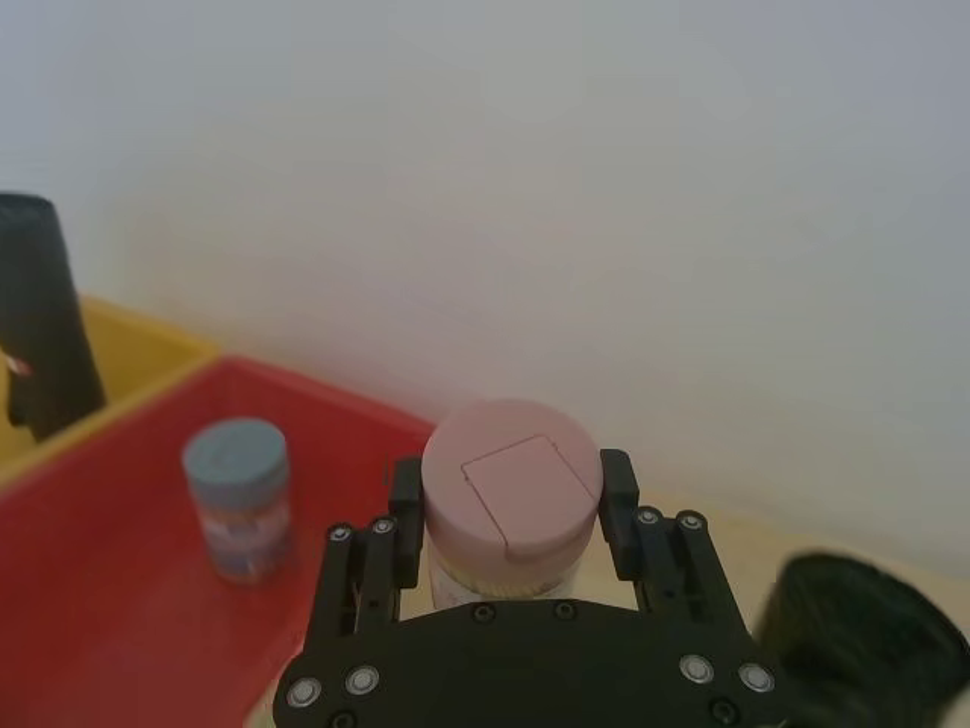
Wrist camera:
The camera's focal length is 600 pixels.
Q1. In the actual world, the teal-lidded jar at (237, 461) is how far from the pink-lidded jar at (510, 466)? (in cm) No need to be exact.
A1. ~18 centimetres

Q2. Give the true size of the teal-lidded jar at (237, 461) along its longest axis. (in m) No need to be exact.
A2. ~0.09 metres

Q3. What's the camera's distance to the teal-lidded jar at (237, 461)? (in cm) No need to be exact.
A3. ~29 centimetres

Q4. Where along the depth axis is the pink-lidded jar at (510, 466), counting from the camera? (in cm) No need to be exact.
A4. ~16 centimetres

